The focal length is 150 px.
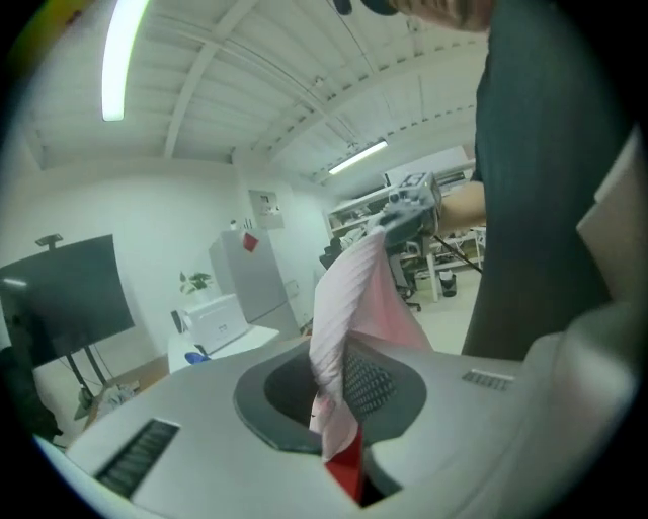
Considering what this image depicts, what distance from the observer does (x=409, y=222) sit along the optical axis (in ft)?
0.66

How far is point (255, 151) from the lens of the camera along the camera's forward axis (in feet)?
6.70

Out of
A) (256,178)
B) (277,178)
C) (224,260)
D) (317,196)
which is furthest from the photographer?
(317,196)

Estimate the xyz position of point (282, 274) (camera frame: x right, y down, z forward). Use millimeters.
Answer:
(-599, 244, 2149)

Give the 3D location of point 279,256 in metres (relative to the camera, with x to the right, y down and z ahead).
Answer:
(-0.645, -0.004, 2.157)

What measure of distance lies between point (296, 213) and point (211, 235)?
1.43 m

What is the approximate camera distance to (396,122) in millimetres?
2063

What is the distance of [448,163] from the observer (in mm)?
2792

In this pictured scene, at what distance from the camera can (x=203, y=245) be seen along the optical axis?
1.47m

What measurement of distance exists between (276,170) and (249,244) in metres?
1.68

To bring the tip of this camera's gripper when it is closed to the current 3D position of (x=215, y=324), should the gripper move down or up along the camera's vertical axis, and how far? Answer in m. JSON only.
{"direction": "down", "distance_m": 0.322}

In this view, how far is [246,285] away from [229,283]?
0.17 meters

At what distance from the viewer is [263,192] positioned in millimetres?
2084

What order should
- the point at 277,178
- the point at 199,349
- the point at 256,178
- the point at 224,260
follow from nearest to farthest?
the point at 199,349 < the point at 224,260 < the point at 256,178 < the point at 277,178

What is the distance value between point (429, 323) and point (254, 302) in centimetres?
198.7

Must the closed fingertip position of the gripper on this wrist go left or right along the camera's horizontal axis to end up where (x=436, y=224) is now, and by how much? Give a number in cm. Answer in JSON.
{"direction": "right", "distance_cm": 17.2}

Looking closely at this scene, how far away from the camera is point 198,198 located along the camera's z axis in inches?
57.73

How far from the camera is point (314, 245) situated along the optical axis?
2942 mm

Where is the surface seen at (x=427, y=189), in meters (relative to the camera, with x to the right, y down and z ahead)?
(0.163, -0.108, 0.204)

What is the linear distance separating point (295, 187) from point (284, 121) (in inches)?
50.28

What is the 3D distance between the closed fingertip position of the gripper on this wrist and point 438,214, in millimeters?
250

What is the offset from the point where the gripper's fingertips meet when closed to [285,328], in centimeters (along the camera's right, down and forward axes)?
(-44.0, 73.0, 144.2)

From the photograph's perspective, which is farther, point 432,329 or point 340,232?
point 340,232

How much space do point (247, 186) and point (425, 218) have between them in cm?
226.8

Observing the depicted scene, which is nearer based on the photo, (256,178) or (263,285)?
(263,285)

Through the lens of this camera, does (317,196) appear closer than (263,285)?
No

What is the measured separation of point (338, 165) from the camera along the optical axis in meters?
2.58
